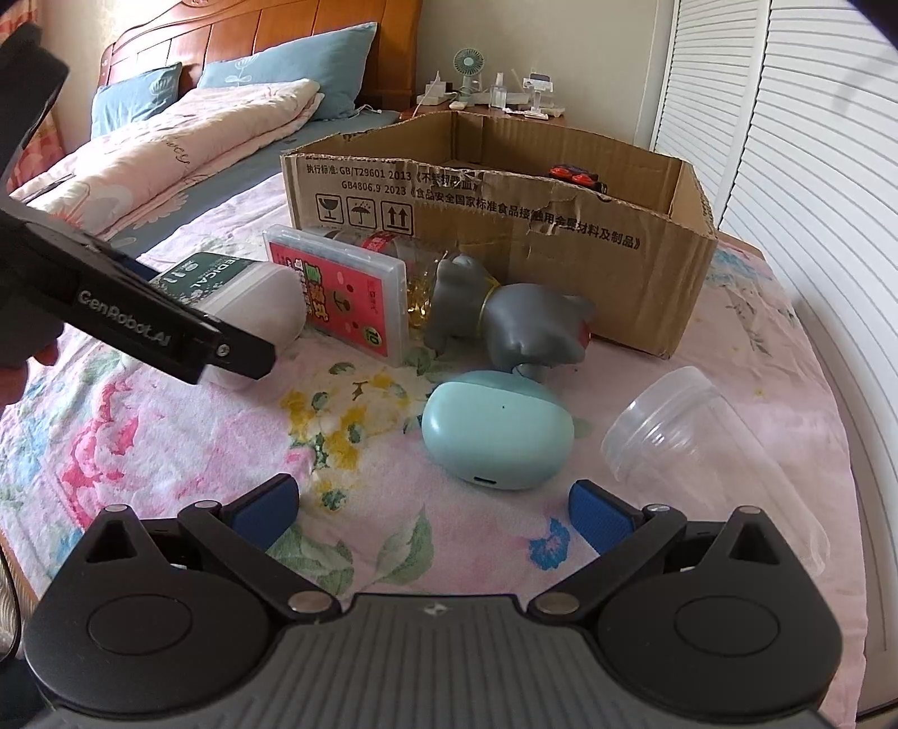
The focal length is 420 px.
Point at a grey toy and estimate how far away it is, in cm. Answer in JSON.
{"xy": [531, 327], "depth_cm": 16.2}
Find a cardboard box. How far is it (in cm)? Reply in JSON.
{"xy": [453, 180], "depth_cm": 19.0}
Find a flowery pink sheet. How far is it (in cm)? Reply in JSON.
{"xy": [101, 429], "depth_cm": 16.5}
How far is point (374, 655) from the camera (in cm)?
4.6
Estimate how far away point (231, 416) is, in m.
0.18
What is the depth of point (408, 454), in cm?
16.6
